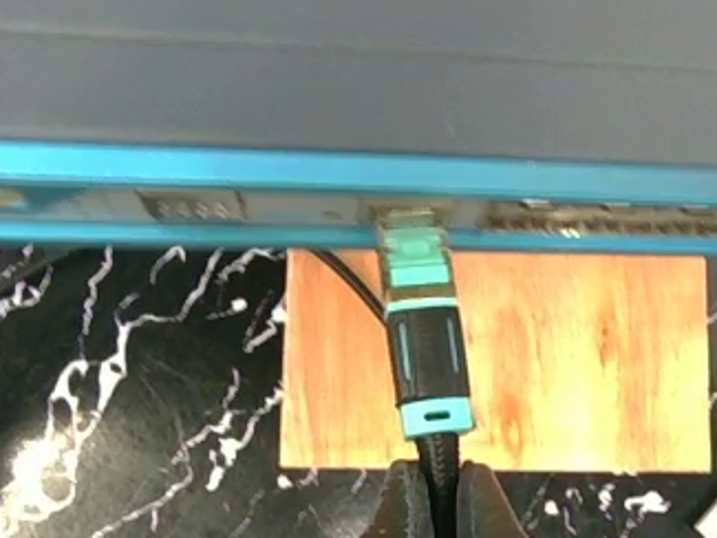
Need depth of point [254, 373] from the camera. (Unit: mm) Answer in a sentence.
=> I'd estimate 432 mm.
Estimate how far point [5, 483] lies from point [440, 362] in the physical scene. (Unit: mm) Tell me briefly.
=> approx 342 mm
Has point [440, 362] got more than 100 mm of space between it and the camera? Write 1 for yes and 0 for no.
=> 1
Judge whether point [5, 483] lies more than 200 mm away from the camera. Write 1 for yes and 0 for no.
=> 1
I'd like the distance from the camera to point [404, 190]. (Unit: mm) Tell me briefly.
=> 130 mm or so.
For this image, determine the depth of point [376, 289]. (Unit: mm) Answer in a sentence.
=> That's 432 mm.
